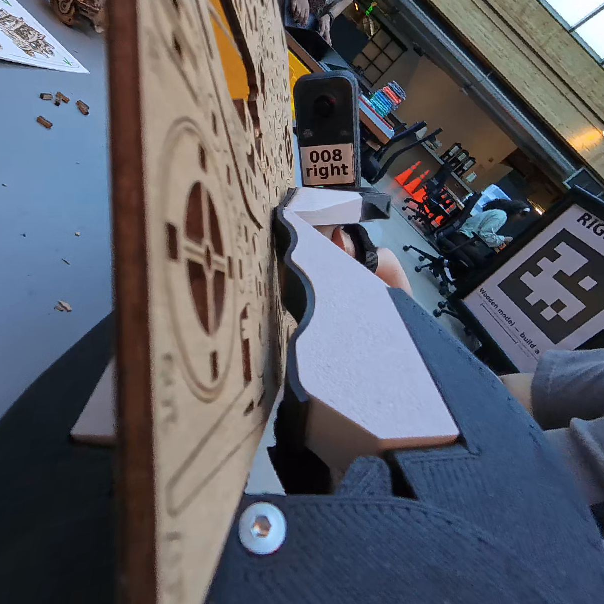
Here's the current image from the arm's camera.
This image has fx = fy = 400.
> Depth reading at the thin laser-cut wooden sheet located at (194,236) (cm)? Format: JSON
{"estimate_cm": 4.8}
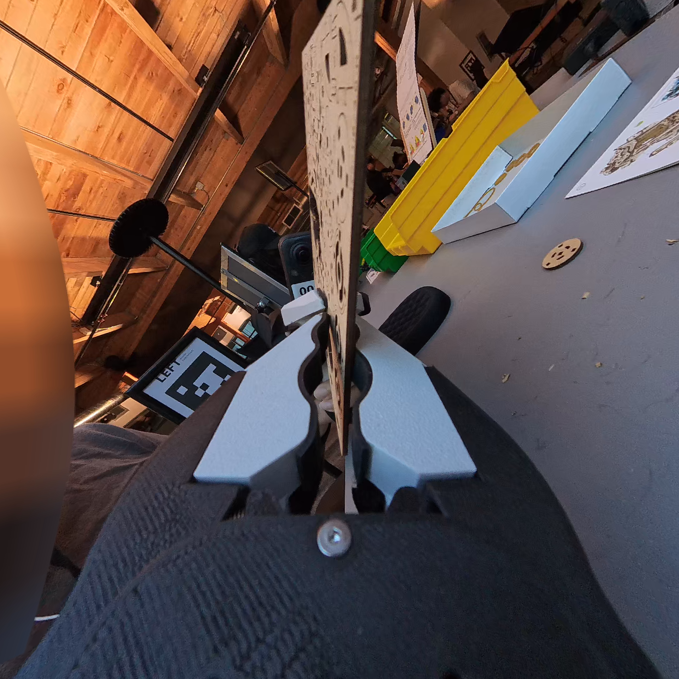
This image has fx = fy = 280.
> Depth reading at the loose round wooden disc located at (562,253) (cm)? Format: JSON
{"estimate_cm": 20.6}
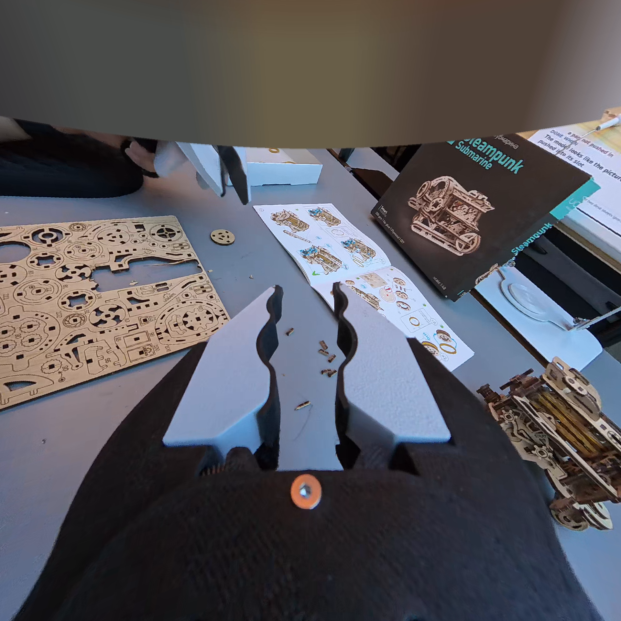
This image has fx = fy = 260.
> Depth reading at the laser-cut wooden parts sheet located at (90,303) (cm)? Format: JSON
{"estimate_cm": 20.0}
